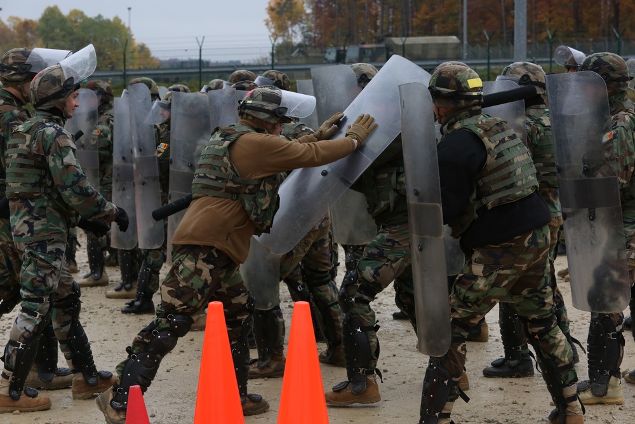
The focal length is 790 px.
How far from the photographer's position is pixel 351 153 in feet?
16.4

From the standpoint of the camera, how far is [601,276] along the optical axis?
182 inches

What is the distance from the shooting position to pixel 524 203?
14.1ft

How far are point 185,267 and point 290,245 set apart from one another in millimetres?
845

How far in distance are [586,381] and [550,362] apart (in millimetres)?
1021

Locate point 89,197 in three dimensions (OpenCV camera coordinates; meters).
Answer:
(-1.44, -0.09, 5.02)

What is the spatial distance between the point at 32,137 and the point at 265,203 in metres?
1.57

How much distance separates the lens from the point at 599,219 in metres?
4.61

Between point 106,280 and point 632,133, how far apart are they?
6.54 m

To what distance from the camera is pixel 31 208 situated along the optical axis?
5055 mm

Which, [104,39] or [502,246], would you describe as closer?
[502,246]

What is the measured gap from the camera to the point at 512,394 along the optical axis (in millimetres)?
5512

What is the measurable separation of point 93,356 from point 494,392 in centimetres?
299

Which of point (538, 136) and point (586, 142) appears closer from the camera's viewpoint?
point (586, 142)

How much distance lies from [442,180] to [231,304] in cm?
156

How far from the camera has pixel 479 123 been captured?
4.28 meters

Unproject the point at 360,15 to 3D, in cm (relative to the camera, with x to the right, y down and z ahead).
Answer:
(306, -1403, 5650)

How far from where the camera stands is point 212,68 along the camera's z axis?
2039cm

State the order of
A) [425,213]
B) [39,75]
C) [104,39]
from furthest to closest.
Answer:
1. [104,39]
2. [39,75]
3. [425,213]

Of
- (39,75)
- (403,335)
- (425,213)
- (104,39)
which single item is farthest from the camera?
(104,39)

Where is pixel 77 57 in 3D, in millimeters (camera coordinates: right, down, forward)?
(-1613, -1036, 5305)

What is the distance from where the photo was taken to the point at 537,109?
5750 millimetres

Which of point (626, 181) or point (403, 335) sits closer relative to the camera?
point (626, 181)
